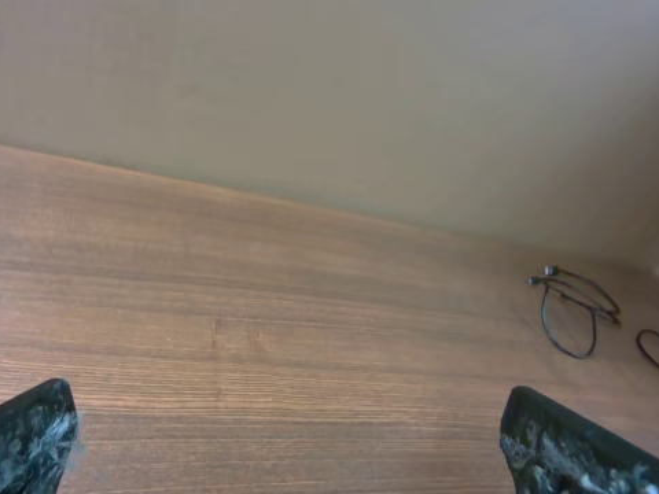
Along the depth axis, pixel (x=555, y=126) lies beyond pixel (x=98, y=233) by 12.2 in.
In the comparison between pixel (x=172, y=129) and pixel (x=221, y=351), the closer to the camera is pixel (x=221, y=351).
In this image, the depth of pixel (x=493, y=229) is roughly 32.1 in.
